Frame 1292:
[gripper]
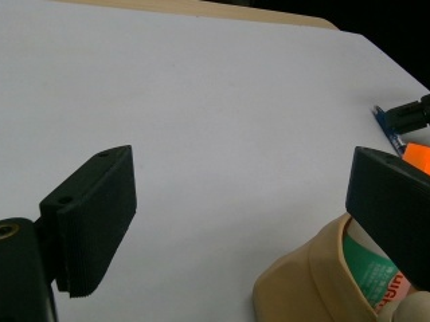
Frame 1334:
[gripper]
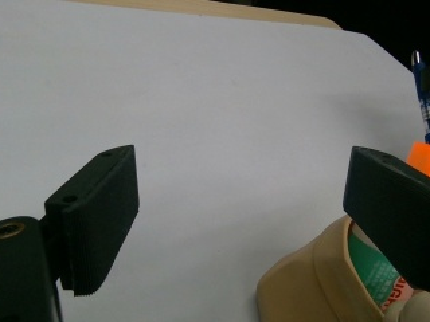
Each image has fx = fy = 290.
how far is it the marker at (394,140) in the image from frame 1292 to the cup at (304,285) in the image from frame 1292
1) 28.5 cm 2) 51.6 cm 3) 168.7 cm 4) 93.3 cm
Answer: 1
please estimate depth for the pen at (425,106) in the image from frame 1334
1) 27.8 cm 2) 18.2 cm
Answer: 1
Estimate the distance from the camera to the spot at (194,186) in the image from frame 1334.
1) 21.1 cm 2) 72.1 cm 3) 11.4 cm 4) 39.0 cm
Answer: 1
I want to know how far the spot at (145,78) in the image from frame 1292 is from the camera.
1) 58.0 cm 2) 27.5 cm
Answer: 2
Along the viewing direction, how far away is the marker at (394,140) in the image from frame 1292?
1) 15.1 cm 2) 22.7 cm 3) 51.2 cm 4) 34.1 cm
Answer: 4
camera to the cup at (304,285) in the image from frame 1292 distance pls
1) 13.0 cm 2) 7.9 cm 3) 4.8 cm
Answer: 1
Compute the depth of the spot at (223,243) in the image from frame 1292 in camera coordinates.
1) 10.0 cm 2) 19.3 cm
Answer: 2
